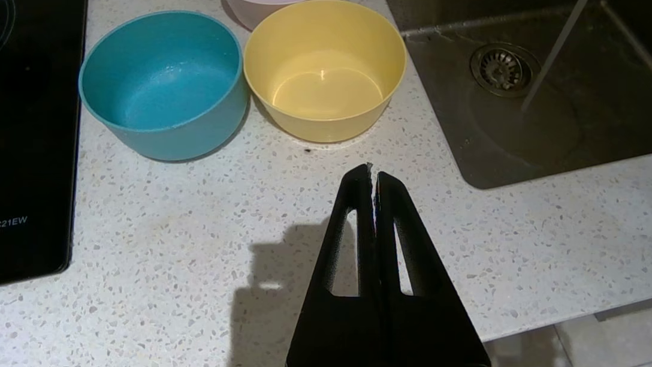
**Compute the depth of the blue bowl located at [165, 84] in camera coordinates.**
about 34.0 cm

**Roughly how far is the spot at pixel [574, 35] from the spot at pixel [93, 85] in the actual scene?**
about 43.7 cm

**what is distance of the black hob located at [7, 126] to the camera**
about 32.5 cm

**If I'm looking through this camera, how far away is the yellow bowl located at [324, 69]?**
about 34.4 cm

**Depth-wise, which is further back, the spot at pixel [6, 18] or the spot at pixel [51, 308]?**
the spot at pixel [6, 18]

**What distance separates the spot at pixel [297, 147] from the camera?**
about 31.2 cm

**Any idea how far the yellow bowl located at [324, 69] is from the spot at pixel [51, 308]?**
about 27.4 cm

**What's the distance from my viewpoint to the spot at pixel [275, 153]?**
about 31.0 cm

